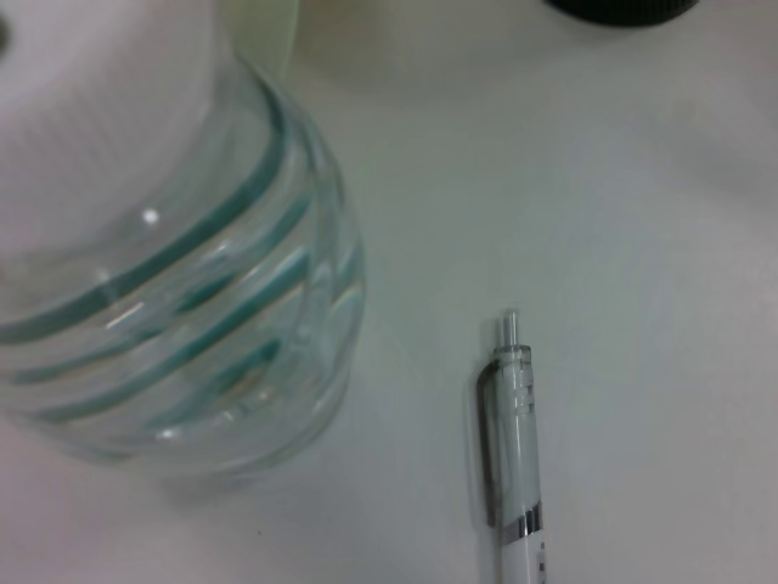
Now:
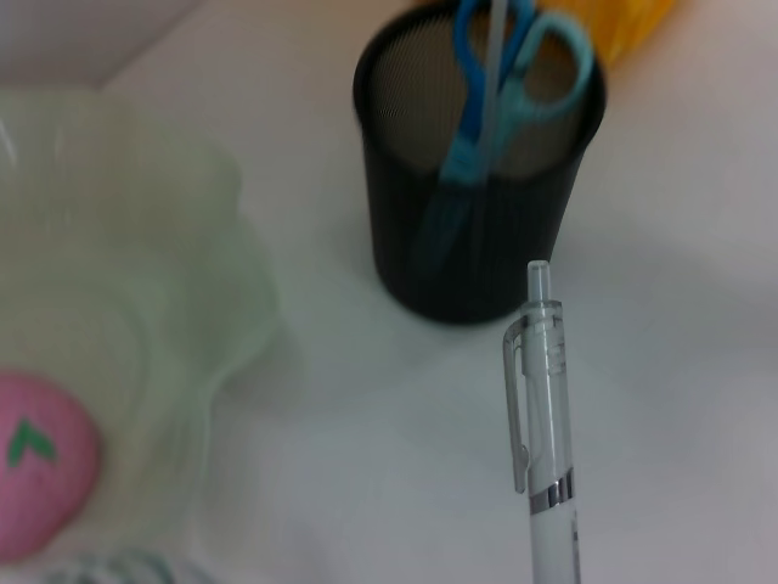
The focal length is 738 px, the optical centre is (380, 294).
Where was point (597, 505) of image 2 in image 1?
[717, 258]
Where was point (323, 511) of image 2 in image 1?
[386, 205]
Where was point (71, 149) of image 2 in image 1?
out of view
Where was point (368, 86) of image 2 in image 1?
out of view
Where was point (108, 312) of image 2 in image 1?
out of view
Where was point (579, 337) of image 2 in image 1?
[734, 62]
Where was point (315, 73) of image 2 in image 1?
out of view
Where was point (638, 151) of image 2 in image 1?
out of view
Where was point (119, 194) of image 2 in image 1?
out of view
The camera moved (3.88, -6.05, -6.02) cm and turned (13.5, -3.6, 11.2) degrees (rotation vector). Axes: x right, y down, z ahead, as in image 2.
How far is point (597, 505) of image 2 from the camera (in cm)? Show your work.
Same point in image 1: (717, 258)
Lens distortion: small
Corrected for the turn = (717, 258) rotated by (-13.5, 3.6, -11.2) degrees = (780, 361)
Disparity in x = 780 - 597 = 183 px
Pixels from centre = 780 - 380 = 400 px
Depth = (focal length * move right - pixels from centre * move ahead) / disparity = (738 * 3.88 - 400 * (-6.02)) / 183 = (2863.44 - (-2408)) / 183 = 5271.44 / 183 = 28.8 cm
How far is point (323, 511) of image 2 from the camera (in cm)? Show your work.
Same point in image 1: (386, 205)
Lens distortion: small
Corrected for the turn = (386, 205) rotated by (-13.5, 3.6, -11.2) degrees = (432, 375)
Disparity in y = 375 - 511 = -136 px
Pixels from centre = 375 - 294 = 81 px
Depth = (focal length * move down - pixels from centre * move ahead) / disparity = (738 * (-6.05) - 81 * (-6.02)) / (-136) = (-4464.9 - (-487.62)) / (-136) = -3977.28 / (-136) = 29.2 cm
